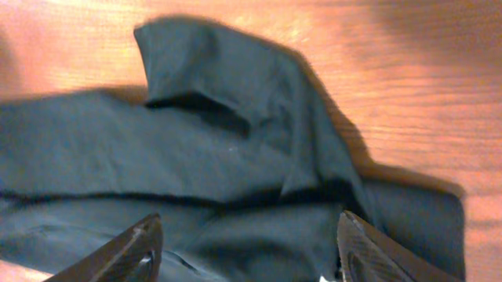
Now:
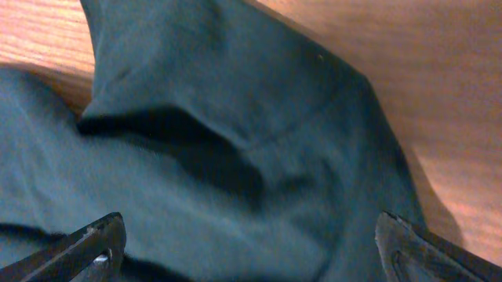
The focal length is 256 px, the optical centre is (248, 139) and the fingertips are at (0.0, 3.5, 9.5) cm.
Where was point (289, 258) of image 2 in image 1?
[269, 169]
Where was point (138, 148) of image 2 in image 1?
[178, 113]
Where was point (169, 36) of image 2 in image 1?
[189, 53]
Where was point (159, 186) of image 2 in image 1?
[191, 133]
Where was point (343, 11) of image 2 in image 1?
[280, 26]
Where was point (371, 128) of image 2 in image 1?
[302, 84]
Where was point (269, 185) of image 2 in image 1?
[252, 126]
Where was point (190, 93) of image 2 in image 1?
[203, 83]
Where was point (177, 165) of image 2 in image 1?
[201, 119]
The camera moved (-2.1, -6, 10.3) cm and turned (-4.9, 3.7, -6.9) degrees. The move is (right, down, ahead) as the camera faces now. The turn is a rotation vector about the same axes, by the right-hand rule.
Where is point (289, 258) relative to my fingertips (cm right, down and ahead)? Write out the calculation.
In image 1: (269, 169)
Lens distortion: small
Corrected for the turn = (269, 169) rotated by (4.9, -3.7, 6.9) degrees = (250, 148)
Disparity in y = 148 − 258 = -110 px
Pixels from centre = 148 − 139 = 9 px
Depth = (focal length × move down − pixels from centre × move ahead) / disparity = (256 × (-6) − 9 × 10.3) / (-110) = (-1536 − 92.7) / (-110) = -1628.7 / (-110) = 14.8 cm
Right of the camera = (x − centre x) × depth / focal length = (289 − 248) × 14.8 / 256 = 2.4 cm
Down from the camera = (y − centre y) × depth / focal length = (258 − 139) × 14.8 / 256 = 6.9 cm
From the fingertips = (right, down, depth) − fingertips = (2.4, 6.9, 14.8) − (0.0, 3.5, 9.5) = (2.4, 3.4, 5.3) cm
Would the fingertips close on that exact spot? no
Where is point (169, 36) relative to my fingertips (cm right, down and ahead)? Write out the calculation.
In image 1: (189, 53)
Lens distortion: small
Corrected for the turn = (189, 53) rotated by (4.9, -3.7, 6.9) degrees = (182, 18)
Disparity in y = 18 − 36 = -18 px
Pixels from centre = 18 − 139 = -121 px
Depth = (focal length × move down − pixels from centre × move ahead) / disparity = (256 × (-6) − (-121) × 10.3) / (-18) = (-1536 − (-1246.3)) / (-18) = -289.7 / (-18) = 16.1 cm
Right of the camera = (x − centre x) × depth / focal length = (169 − 248) × 16.1 / 256 = -5.0 cm
Down from the camera = (y − centre y) × depth / focal length = (36 − 139) × 16.1 / 256 = -6.5 cm
From the fingertips = (right, down, depth) − fingertips = (-5.0, -6.5, 16.1) − (0.0, 3.5, 9.5) = (-5.0, -10.0, 6.6) cm
Would the fingertips close on that exact spot? no
